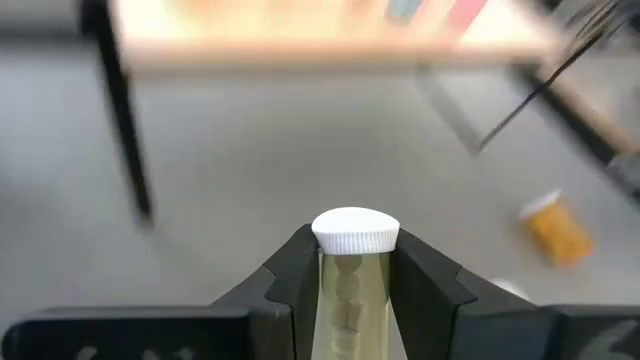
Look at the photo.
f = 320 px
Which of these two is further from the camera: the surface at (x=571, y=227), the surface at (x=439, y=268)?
the surface at (x=571, y=227)
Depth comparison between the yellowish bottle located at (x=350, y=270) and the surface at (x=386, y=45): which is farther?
the surface at (x=386, y=45)
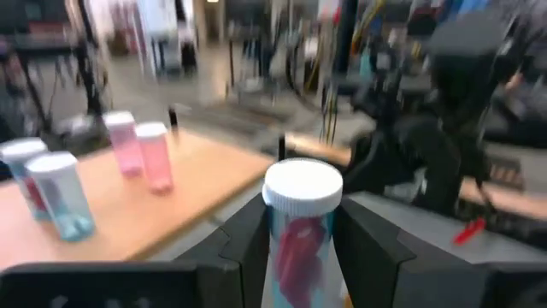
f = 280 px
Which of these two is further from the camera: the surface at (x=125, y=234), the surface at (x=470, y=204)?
the surface at (x=470, y=204)
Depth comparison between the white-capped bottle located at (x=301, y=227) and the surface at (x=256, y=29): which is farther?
the surface at (x=256, y=29)
